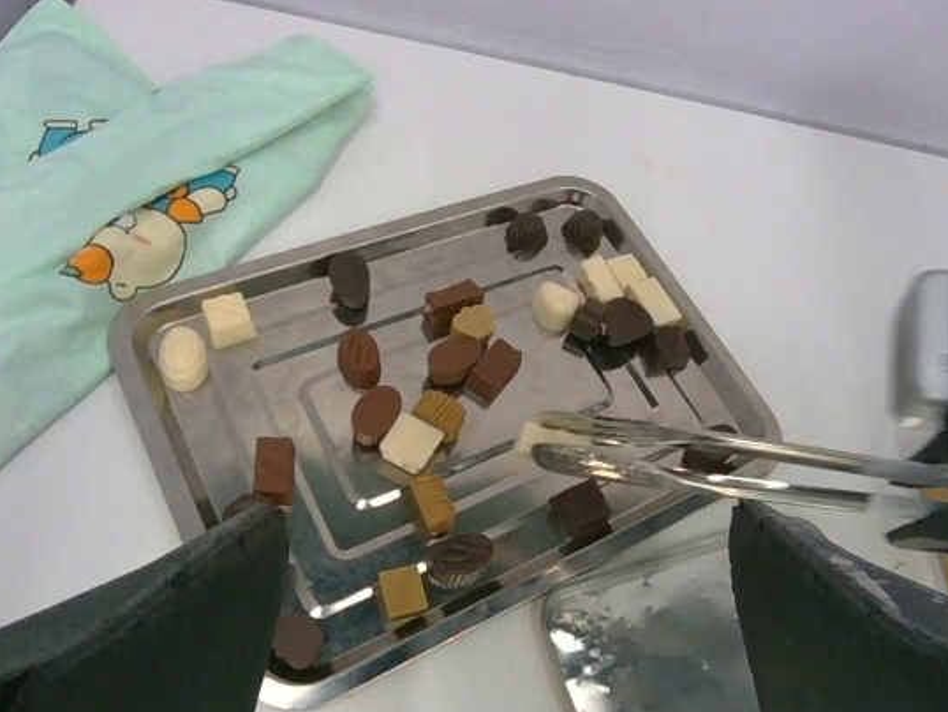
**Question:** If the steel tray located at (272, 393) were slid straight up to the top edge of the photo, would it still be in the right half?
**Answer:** no

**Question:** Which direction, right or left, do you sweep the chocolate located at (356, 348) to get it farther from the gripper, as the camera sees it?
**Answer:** left

